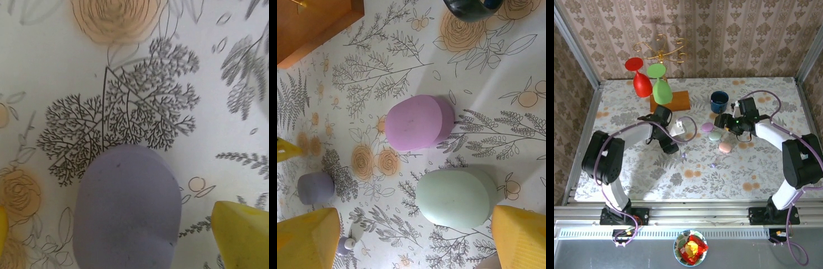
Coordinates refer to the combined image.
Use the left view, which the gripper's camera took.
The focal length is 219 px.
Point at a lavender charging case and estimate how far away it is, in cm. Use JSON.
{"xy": [125, 207], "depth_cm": 8.0}
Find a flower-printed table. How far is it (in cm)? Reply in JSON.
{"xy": [36, 50], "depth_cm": 10.3}
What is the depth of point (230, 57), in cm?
9.2
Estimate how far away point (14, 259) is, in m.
0.120
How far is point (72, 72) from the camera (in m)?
0.102
